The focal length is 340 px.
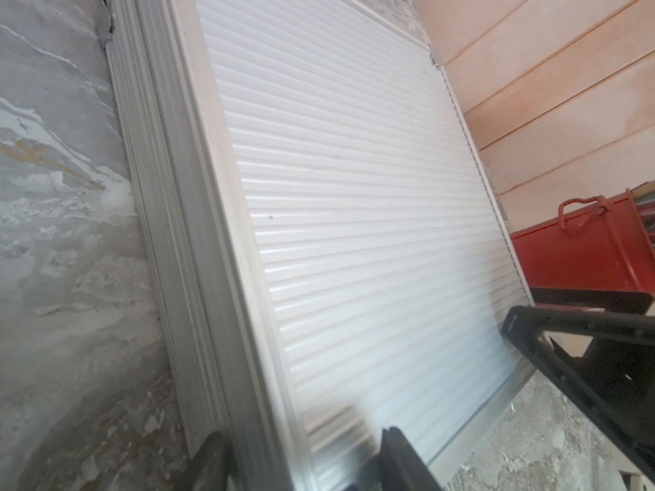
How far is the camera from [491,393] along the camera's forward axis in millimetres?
144

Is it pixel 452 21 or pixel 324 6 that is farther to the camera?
pixel 452 21

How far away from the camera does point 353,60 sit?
157 mm

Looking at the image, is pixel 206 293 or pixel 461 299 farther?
pixel 461 299

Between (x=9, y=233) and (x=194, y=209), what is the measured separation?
0.07m

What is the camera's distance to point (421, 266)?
0.452ft

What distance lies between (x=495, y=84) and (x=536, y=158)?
11.0cm

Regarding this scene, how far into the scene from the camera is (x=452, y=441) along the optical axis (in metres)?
0.11

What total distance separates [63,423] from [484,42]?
1.882 feet

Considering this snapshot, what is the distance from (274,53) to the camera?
4.64 inches

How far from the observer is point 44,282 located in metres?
0.10

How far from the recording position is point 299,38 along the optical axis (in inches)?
5.18

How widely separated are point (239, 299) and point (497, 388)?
0.412ft

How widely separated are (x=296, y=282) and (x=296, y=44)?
3.50 inches

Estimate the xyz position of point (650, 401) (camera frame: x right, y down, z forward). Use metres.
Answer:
(0.136, 0.062, 0.152)

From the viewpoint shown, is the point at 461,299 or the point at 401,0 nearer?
the point at 461,299

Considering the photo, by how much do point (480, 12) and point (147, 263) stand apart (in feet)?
1.76

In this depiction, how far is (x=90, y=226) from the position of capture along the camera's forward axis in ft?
0.39

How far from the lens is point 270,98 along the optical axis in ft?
0.36

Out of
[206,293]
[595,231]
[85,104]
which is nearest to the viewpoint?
[206,293]

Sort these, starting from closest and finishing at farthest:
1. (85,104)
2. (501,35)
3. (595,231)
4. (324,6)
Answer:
(85,104) → (324,6) → (595,231) → (501,35)

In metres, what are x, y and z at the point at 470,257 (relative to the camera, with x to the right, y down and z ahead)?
(0.070, 0.006, 0.173)

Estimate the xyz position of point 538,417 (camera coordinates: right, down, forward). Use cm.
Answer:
(19.5, 15.0, 32.7)
